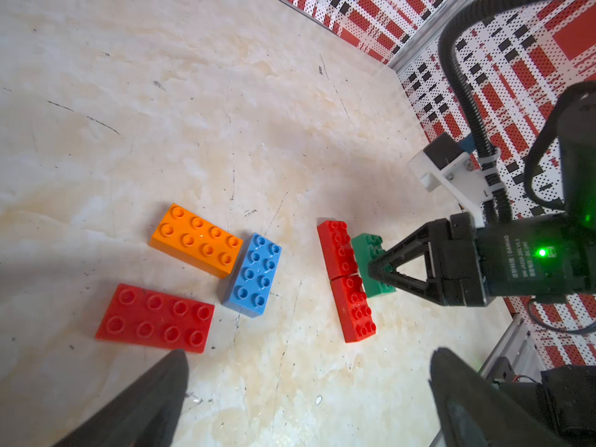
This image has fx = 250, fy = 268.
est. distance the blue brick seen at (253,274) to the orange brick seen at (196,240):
5.3 centimeters
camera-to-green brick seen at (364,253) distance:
28.3 centimeters
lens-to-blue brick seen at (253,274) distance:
21.4 centimeters
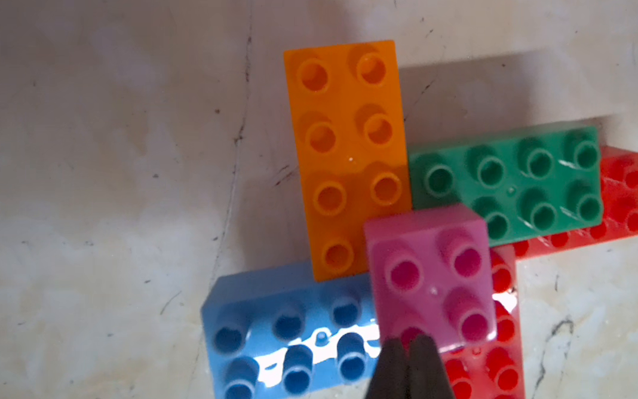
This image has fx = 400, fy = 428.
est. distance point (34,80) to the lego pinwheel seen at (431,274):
14.1 centimeters
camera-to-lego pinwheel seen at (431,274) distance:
10.1 centimeters
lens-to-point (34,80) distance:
15.0 centimeters
